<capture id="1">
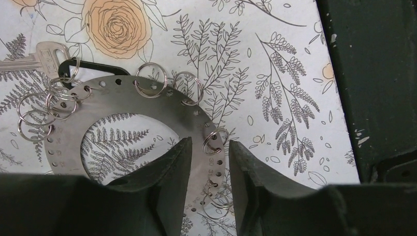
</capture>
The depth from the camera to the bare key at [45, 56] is 147 millimetres.
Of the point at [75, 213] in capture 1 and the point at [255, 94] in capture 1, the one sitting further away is the point at [255, 94] in capture 1.
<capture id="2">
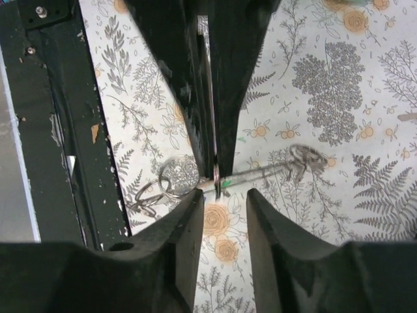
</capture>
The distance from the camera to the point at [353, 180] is 335 millimetres.
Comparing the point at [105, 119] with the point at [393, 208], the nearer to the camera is the point at [393, 208].
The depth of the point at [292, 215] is 344 millimetres.
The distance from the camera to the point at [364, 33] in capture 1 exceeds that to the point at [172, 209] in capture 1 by 32 millimetres.
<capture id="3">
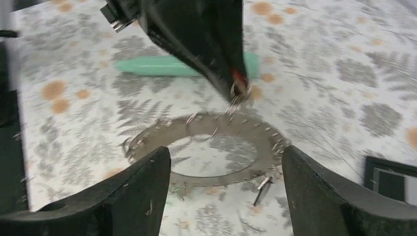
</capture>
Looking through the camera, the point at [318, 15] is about 547 millimetres away.
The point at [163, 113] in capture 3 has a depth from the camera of 464 millimetres.
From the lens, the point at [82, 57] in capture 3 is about 549 millimetres away.
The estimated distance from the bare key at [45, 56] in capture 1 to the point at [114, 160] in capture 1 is 87 millimetres.
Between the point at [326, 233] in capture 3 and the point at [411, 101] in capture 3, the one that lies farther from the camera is the point at [411, 101] in capture 3.
